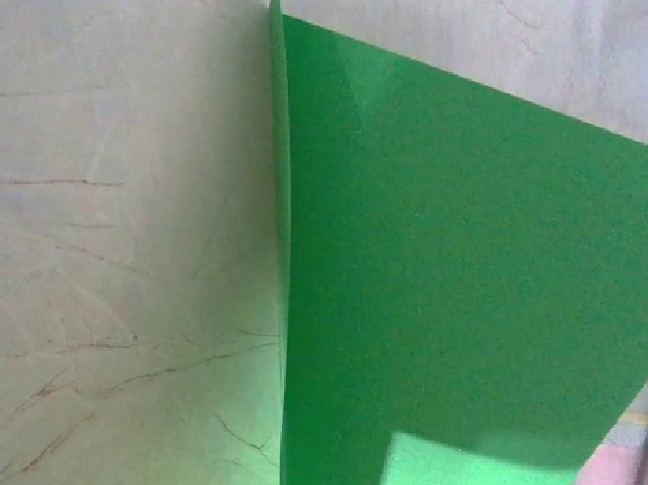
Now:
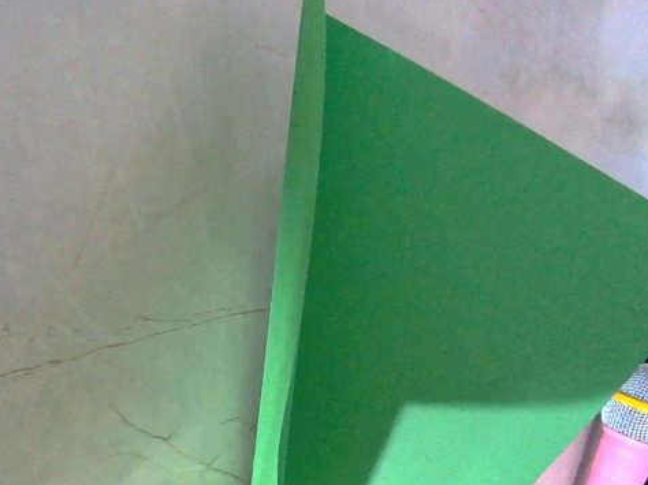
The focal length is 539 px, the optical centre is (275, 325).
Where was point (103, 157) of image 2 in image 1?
[219, 186]
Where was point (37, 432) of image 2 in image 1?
[154, 435]
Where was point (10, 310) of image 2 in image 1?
[139, 321]
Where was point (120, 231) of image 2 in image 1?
[230, 252]
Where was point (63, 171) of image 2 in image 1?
[188, 197]
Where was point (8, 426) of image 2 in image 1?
[132, 428]
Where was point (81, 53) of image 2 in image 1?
[206, 96]
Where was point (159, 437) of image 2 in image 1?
[253, 446]
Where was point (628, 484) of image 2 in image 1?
out of view
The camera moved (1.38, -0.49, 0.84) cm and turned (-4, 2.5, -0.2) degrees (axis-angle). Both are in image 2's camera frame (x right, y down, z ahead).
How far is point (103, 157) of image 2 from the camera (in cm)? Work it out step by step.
Match in image 1: (219, 186)
Lens distortion: small
With the camera's turn undone = (219, 186) rotated by (4, -2.5, 0.2) degrees = (194, 144)
Parallax in x = 194 - 103 = 91 px
Pixels from centre = 194 - 275 = -81 px
Depth = (focal length * move right - pixels from centre * move ahead) / parallax = (539 * 1.38 - (-81) * 0.84) / 91 = (743.82 - (-68.04)) / 91 = 811.86 / 91 = 8.9 cm
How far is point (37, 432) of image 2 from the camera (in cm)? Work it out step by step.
Match in image 1: (154, 435)
Lens distortion: small
With the camera's turn undone = (154, 435) rotated by (4, -2.5, 0.2) degrees = (130, 397)
Parallax in x = 130 - 37 = 93 px
Pixels from centre = 130 - 275 = -145 px
Depth = (focal length * move right - pixels from centre * move ahead) / parallax = (539 * 1.38 - (-145) * 0.84) / 93 = (743.82 - (-121.8)) / 93 = 865.62 / 93 = 9.3 cm
